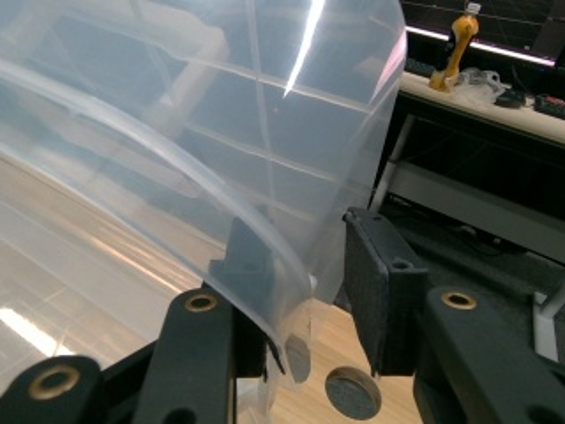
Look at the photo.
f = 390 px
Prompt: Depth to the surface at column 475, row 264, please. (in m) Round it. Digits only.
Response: 1.73

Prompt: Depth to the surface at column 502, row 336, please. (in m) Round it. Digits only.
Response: 0.06

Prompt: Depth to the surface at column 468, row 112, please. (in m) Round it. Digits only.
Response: 0.92

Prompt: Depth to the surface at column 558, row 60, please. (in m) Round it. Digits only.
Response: 1.20

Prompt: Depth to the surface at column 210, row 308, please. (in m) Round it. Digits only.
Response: 0.07

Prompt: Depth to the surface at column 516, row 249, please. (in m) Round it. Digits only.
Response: 1.84

